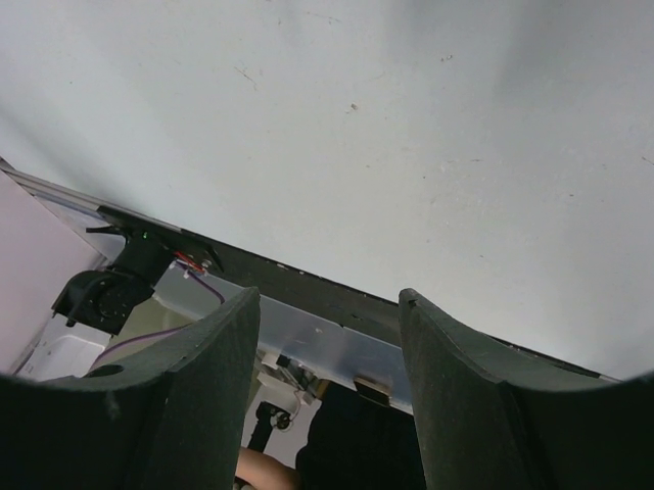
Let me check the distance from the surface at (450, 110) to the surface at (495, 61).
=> 33 mm.
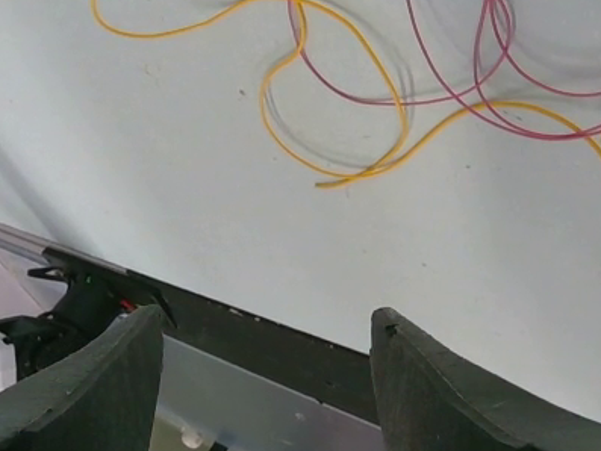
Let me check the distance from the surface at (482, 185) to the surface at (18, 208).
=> 553 mm.
